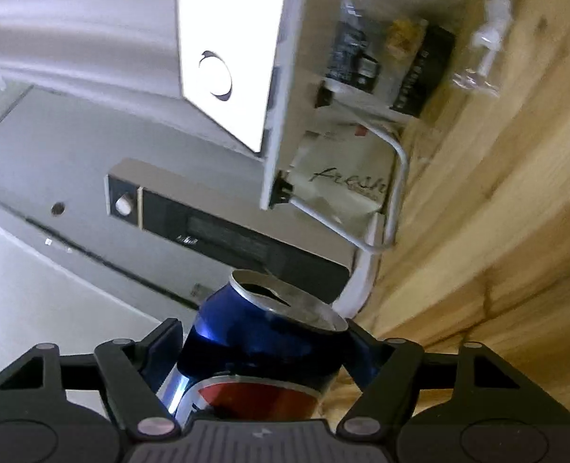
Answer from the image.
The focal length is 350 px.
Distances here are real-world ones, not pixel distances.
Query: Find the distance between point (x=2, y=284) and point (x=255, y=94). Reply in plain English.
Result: My estimate is 86.0 cm.
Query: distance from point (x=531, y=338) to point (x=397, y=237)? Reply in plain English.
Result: Around 37.2 cm, point to point.
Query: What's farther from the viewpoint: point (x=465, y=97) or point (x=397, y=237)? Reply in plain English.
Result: Point (x=397, y=237) is further.
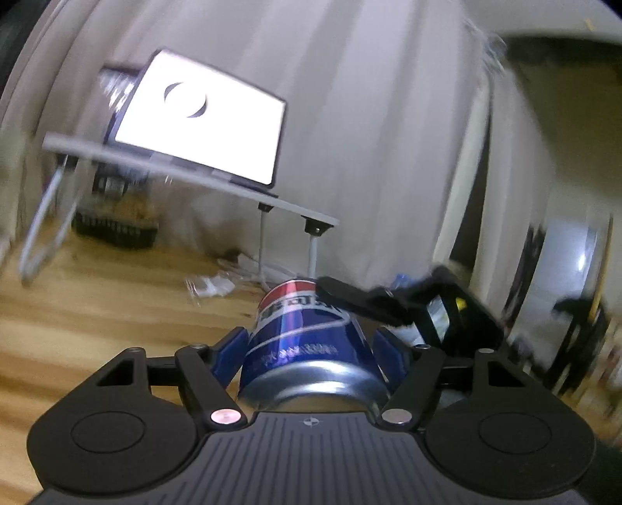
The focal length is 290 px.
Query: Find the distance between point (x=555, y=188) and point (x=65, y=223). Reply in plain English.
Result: My estimate is 331.2 cm.
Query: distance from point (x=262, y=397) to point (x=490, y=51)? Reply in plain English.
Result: Around 195.4 cm, point to point.
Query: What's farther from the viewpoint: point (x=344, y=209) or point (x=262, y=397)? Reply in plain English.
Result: Point (x=344, y=209) is further.
